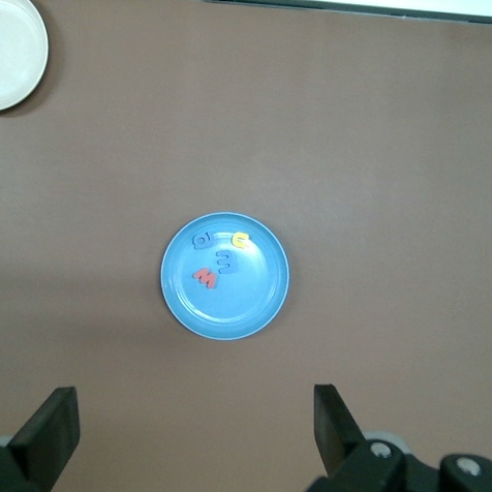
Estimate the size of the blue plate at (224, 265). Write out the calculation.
Real size ≈ 19.6 cm
Edges: (161, 276), (288, 276)
Size in the image = 288 - 161 = 127 px
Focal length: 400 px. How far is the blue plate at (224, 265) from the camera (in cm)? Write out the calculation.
Distance from the camera = focal length × real size / size in the image = 400 × 19.6 / 127 = 61.7 cm
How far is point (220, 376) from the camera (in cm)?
63.9
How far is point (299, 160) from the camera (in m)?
0.631
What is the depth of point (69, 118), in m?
0.634
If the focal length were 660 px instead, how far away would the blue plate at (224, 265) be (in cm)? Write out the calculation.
Distance from the camera = focal length × real size / size in the image = 660 × 19.6 / 127 = 101.9 cm
